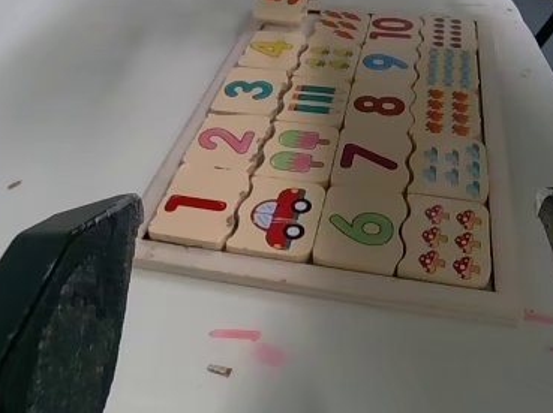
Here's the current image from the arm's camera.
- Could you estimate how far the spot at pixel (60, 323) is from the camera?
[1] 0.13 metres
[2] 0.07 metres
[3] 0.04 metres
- [2] 0.07 metres
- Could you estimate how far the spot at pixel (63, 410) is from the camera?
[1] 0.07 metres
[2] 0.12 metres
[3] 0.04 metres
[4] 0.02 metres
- [1] 0.07 metres
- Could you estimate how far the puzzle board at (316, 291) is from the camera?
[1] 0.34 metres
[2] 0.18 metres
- [2] 0.18 metres
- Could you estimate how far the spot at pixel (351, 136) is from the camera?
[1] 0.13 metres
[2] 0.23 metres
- [2] 0.23 metres
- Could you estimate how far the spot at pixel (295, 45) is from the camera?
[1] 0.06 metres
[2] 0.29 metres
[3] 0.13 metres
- [2] 0.29 metres
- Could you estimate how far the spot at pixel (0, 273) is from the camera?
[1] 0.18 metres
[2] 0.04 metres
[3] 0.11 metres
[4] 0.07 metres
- [4] 0.07 metres
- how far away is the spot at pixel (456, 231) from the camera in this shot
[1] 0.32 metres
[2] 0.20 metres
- [2] 0.20 metres
